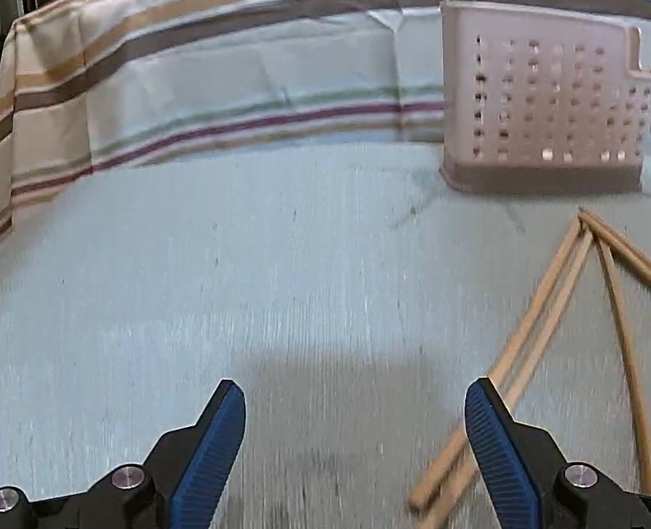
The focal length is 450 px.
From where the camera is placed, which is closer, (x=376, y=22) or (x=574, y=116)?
(x=574, y=116)

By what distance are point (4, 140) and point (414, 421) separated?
733mm

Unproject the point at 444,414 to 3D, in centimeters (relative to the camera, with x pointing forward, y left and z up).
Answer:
(16.7, -4.7, -6.0)

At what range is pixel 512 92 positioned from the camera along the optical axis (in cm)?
29.1

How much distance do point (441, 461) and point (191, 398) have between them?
0.357 ft

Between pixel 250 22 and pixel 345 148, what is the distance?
21.0 centimetres

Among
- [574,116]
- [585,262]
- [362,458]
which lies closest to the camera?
[362,458]

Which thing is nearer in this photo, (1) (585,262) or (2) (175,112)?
(1) (585,262)

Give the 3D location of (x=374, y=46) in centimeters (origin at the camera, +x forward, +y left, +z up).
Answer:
(47.5, -5.4, 25.3)

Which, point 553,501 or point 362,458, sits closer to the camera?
point 553,501

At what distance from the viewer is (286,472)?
0.500ft

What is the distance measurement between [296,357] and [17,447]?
0.145 meters

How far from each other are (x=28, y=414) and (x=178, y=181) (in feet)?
0.928

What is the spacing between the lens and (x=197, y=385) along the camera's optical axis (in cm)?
19.2

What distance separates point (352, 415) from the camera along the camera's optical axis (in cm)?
17.2

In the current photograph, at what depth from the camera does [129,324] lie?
0.234 metres

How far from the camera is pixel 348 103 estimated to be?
517mm

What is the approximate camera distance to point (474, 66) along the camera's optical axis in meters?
0.286

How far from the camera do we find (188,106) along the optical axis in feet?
1.779

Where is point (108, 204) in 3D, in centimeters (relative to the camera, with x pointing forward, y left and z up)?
(39.2, 20.7, 5.8)

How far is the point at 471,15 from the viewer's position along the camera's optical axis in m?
0.265

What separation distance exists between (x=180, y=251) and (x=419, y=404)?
197mm

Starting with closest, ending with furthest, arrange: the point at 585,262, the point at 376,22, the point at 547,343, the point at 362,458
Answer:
the point at 362,458, the point at 547,343, the point at 585,262, the point at 376,22
